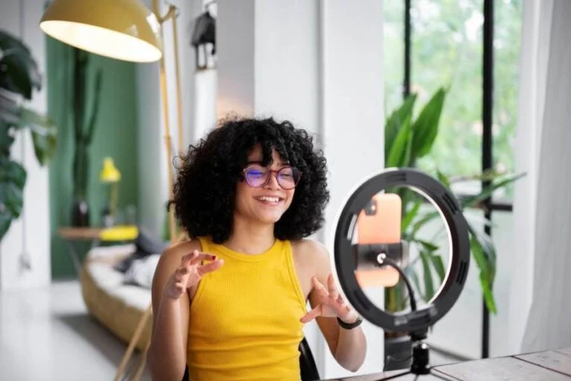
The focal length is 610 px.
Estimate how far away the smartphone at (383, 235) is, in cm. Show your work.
Opposite edges: (380, 192), (380, 287)
Physical span across the line of sight ≈ 16.2 cm
Span in pixels = 287 - 192 = 95 px
Distance = focal length * physical span / span in pixels = 610 * 16.2 / 95 = 104.0 cm
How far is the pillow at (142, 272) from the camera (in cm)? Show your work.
Opposite edges: (155, 254), (145, 289)
Physical span across the line of sight ≈ 24.7 cm
Span in pixels = sqrt((155 - 145)^2 + (289 - 254)^2) = 36 px
Distance = focal length * physical span / span in pixels = 610 * 24.7 / 36 = 418.5 cm
